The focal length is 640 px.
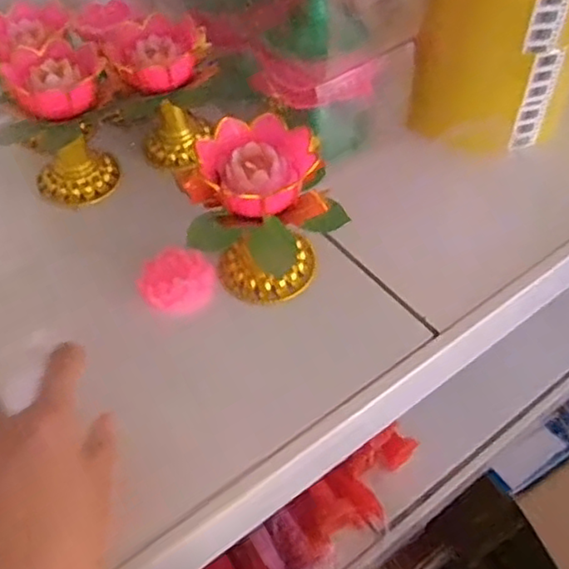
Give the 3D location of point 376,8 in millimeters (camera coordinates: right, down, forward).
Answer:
(64, -191, 427)

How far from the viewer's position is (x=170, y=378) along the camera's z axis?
41.5cm

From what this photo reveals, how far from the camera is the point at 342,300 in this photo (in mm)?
434

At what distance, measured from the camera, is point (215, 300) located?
0.427 metres

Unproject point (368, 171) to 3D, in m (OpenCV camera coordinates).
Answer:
(0.066, -0.090, 0.502)

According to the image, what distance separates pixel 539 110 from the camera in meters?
0.471

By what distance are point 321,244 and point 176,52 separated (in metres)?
0.172

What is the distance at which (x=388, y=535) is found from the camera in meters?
0.672

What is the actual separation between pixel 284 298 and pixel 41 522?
0.693 ft

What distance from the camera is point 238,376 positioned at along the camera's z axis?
16.91 inches

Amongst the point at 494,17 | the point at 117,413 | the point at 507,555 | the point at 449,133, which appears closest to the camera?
the point at 117,413

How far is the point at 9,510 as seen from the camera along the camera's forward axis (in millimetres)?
246

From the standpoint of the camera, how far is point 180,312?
42.0 centimetres

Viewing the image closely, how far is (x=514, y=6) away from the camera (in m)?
0.441

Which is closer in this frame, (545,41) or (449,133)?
(545,41)

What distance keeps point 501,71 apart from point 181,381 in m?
0.320

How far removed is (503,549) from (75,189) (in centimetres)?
69.8

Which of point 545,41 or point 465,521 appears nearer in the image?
point 545,41

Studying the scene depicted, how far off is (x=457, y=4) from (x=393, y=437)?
1.434 feet

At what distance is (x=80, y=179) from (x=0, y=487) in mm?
284

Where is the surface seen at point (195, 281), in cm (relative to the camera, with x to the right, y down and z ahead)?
(-5.9, -0.3, 42.5)

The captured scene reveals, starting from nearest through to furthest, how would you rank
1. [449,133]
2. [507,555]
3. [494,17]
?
[494,17]
[449,133]
[507,555]
